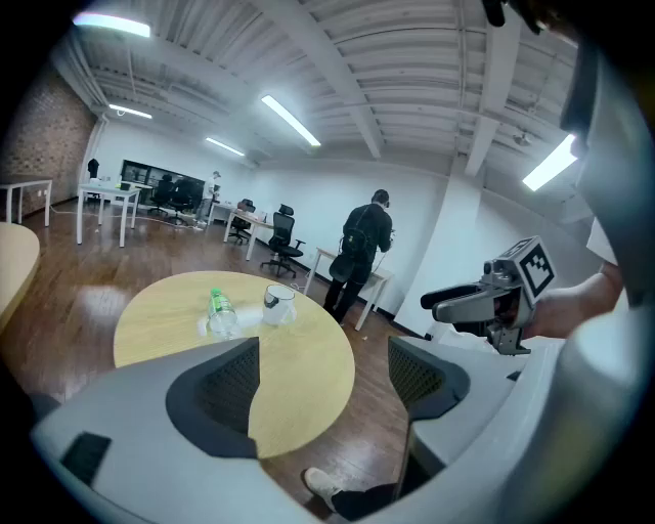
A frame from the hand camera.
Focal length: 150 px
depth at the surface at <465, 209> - 65.8 in
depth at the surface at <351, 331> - 69.7 in
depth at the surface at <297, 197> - 141.3 in
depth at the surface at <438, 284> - 74.8 in
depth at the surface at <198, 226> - 133.1 in
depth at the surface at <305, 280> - 112.3 in
